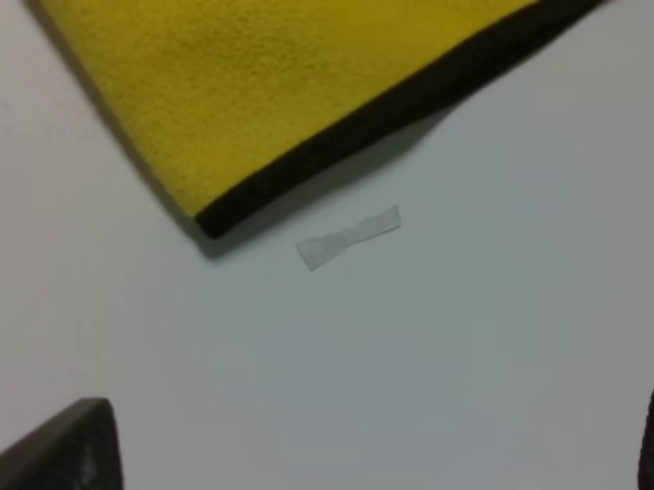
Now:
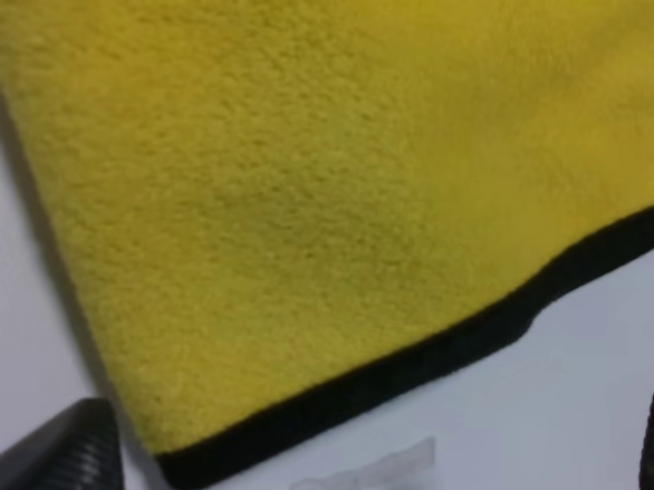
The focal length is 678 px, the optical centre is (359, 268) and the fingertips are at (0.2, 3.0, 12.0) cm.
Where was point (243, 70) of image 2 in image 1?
out of view
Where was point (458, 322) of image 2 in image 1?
[368, 100]
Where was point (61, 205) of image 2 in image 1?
[96, 69]
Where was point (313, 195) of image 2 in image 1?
[241, 31]
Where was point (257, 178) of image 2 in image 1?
[202, 27]
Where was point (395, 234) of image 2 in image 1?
[304, 46]
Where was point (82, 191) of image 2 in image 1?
[104, 57]
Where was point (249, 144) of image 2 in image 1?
[192, 7]
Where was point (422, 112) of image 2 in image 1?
out of view
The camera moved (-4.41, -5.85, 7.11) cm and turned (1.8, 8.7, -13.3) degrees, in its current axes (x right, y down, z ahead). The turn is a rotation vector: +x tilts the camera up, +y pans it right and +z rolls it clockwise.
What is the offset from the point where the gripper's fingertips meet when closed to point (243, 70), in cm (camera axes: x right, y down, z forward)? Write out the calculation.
Same point in image 1: out of view, so can't triangulate
Estimated depth: about 11.8 cm
Right of the camera = (x - centre x) * depth / focal length = (243 - 359) * 11.8 / 678 = -2.0 cm
Down from the camera = (y - centre y) * depth / focal length = (70 - 268) * 11.8 / 678 = -3.4 cm
Offset = (right, down, depth) - fingertips = (-2.0, -3.4, 11.8) - (0.2, 3.0, 12.0) = (-2.2, -6.4, -0.2) cm
Would the fingertips close on that exact spot? no
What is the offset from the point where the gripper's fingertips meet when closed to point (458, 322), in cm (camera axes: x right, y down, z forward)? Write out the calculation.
Same point in image 1: (368, 100)
Lens distortion: small
With the camera's turn undone = (368, 100) rotated by (-1.8, -8.7, 13.3) degrees = (302, 116)
Disparity in y = 116 - 322 = -206 px
Pixels from centre = 116 - 268 = -152 px
Depth = (focal length * move down - pixels from centre * move ahead) / disparity = (678 * (-5.85) - (-152) * 7.11) / (-206) = (-3966.3 - (-1080.72)) / (-206) = -2885.58 / (-206) = 14.0 cm
Right of the camera = (x - centre x) * depth / focal length = (458 - 359) * 14.0 / 678 = 2.0 cm
Down from the camera = (y - centre y) * depth / focal length = (322 - 268) * 14.0 / 678 = 1.1 cm
Offset = (right, down, depth) - fingertips = (2.0, 1.1, 14.0) - (0.2, 3.0, 12.0) = (1.8, -1.9, 2.0) cm
Would the fingertips close on that exact spot? no
